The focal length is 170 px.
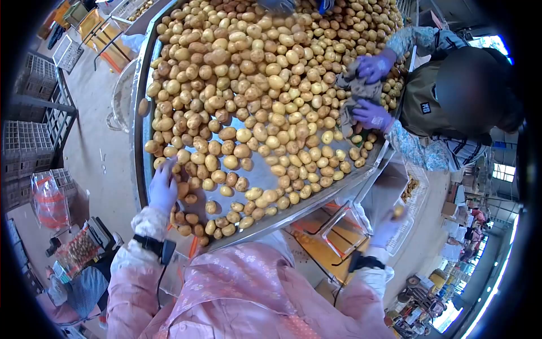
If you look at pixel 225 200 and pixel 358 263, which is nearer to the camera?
pixel 358 263

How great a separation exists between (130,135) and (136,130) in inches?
1.02

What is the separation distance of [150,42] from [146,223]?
22.34 inches

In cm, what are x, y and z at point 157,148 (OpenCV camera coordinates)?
(-32.5, -5.3, 44.9)

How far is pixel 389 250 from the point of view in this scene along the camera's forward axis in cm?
104.6

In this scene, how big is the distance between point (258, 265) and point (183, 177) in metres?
0.360

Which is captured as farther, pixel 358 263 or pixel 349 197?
pixel 349 197

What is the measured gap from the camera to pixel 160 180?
382 millimetres

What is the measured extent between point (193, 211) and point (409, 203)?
5.317 ft

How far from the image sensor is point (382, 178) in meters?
0.984

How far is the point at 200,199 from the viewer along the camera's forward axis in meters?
0.547

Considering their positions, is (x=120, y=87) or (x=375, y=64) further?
(x=120, y=87)

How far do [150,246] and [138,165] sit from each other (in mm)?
260

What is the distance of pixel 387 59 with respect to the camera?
0.367 m

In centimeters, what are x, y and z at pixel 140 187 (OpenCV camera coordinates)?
(-39.2, 6.7, 43.8)

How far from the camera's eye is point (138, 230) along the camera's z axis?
30.3 cm

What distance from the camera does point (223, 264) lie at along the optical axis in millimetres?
347

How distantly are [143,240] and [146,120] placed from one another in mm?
356

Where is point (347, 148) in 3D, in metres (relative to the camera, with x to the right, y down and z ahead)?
(0.299, -0.069, 0.589)

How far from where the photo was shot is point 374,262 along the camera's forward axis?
36.2cm

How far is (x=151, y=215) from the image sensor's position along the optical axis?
0.331 meters
